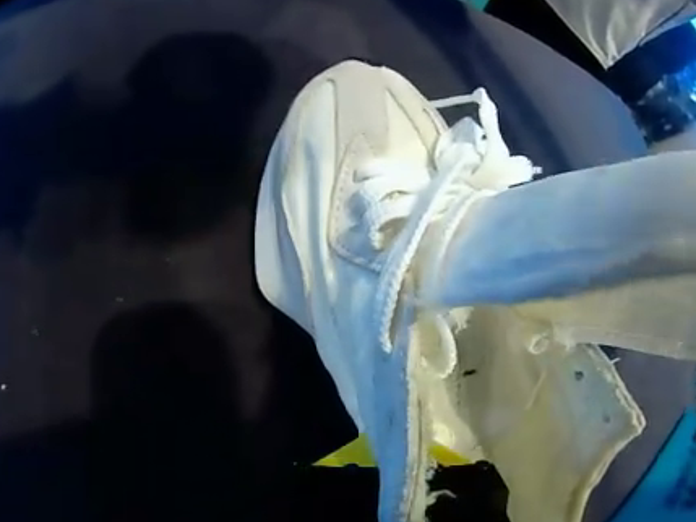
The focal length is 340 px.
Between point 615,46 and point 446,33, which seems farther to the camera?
point 615,46

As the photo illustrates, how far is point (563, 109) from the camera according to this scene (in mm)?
351

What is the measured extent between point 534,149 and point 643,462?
37.6 cm

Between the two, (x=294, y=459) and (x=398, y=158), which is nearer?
(x=398, y=158)

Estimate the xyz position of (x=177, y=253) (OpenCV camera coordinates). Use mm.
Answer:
(-81, -5, 148)

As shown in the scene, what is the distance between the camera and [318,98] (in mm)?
126

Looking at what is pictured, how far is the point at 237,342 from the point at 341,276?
0.073 meters

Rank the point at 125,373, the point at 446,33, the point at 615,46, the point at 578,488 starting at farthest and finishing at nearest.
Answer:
the point at 615,46, the point at 446,33, the point at 125,373, the point at 578,488

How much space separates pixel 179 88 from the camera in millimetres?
173

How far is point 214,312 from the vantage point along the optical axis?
147 millimetres

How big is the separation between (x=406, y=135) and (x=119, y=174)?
0.144m

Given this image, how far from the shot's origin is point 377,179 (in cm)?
10.6

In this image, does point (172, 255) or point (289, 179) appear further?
point (172, 255)

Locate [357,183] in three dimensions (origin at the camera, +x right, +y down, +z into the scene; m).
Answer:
(0.003, -0.025, 0.109)

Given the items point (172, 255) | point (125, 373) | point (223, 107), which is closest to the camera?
point (125, 373)

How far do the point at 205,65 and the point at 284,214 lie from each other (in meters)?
0.146

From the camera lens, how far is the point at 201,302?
14.6 cm

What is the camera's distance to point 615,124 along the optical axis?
0.451m

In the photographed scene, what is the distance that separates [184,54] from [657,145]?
224.3 cm

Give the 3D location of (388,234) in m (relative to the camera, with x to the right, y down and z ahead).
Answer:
(0.011, -0.008, 0.096)

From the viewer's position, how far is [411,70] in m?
0.247

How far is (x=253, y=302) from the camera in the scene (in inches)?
6.08

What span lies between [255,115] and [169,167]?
0.192 feet
